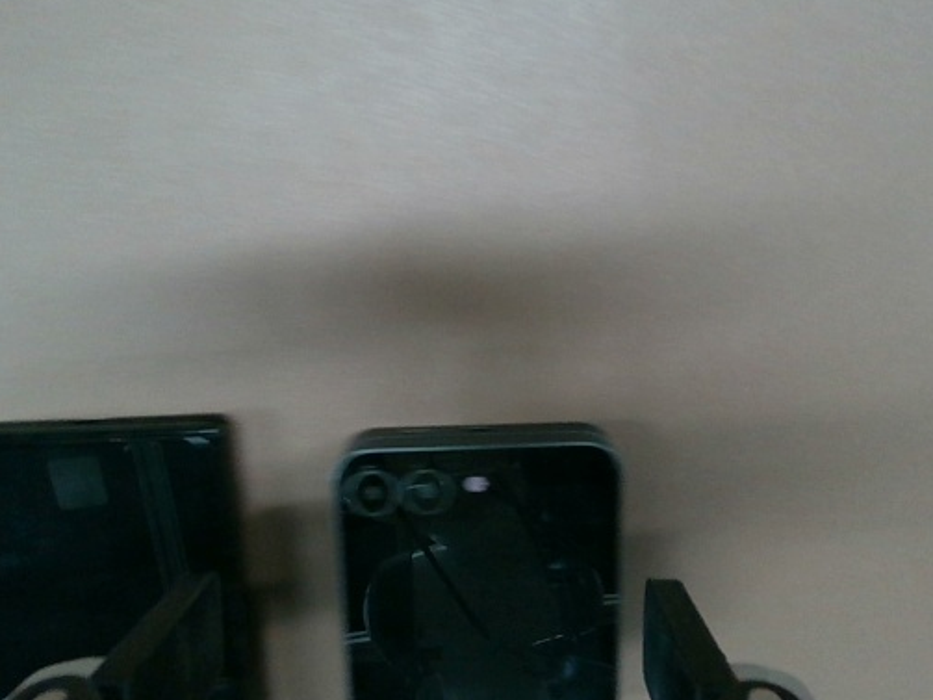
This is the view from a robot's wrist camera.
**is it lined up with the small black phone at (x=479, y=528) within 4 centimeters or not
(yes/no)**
Yes.

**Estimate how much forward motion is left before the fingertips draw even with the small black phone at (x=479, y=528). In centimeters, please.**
Roughly 0.9 centimeters.

